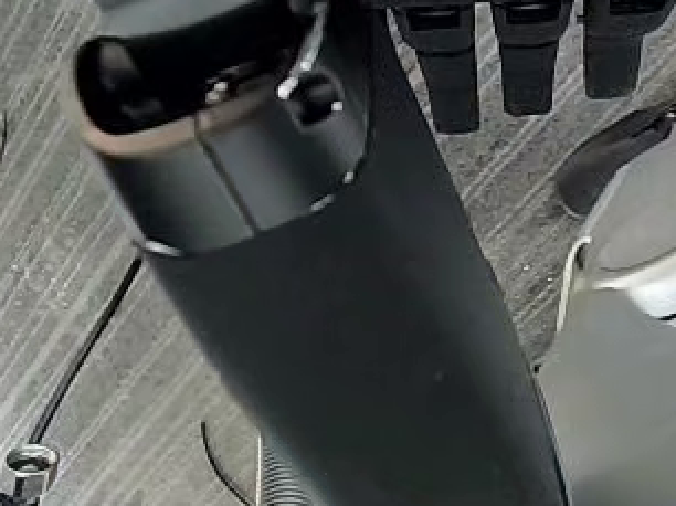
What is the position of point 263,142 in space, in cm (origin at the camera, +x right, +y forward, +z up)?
(-0.7, 6.2, 1.0)

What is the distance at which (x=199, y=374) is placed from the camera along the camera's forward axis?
966mm

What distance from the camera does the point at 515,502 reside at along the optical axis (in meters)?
0.094

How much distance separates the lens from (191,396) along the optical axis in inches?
39.08

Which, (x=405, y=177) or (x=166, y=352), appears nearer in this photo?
(x=405, y=177)

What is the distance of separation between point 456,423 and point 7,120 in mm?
1053

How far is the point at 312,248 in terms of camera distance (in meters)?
0.068

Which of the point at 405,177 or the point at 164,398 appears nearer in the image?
the point at 405,177

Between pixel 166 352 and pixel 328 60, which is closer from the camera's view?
pixel 328 60

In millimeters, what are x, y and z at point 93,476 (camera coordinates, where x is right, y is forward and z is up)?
(-387, 1191, -356)

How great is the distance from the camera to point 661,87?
0.534 metres

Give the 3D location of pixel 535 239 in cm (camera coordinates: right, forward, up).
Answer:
(19.7, 64.4, 1.2)

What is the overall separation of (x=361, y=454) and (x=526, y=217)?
58.8cm

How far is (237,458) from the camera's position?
39.29 inches

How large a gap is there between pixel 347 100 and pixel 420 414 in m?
0.040

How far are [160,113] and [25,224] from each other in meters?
1.101

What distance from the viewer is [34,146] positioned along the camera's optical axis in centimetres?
99.0

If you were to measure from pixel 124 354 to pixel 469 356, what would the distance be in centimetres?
101.5

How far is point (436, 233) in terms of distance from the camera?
2.96 inches

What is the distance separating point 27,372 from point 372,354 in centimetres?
126.8

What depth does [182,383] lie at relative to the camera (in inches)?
39.08
